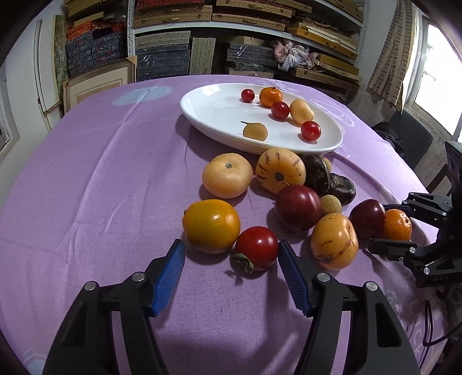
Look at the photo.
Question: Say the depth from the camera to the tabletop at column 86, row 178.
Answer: Around 16.3 cm.

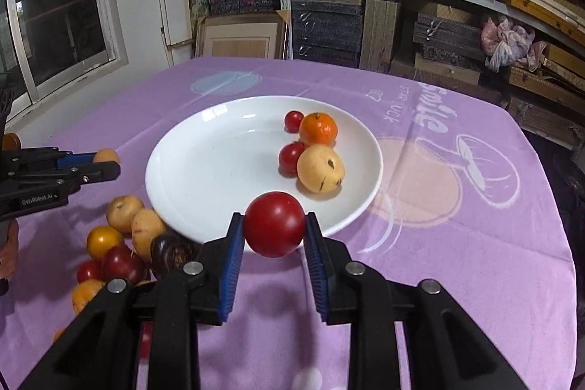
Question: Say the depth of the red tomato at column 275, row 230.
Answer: Around 10.9 cm.

